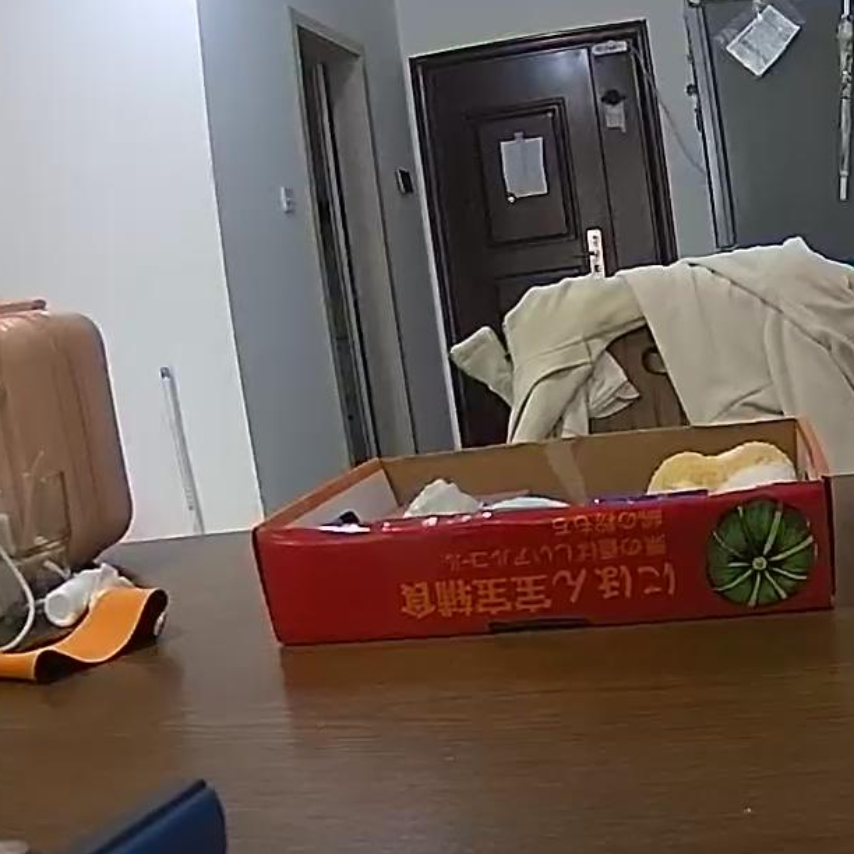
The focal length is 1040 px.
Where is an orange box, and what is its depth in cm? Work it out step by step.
Position in the image: (348, 570)
Opposite edges: (255, 559), (830, 512)
Apparent size = √((830 − 255)² + (559 − 512)²) = 577 px
Actual size ≈ 32.2 cm
Distance from the camera = focal length × actual size / apparent size = 1040 × 32.2 / 577 = 58.0 cm
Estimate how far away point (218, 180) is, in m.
2.878
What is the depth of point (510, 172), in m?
4.865
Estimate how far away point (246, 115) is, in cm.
307.3
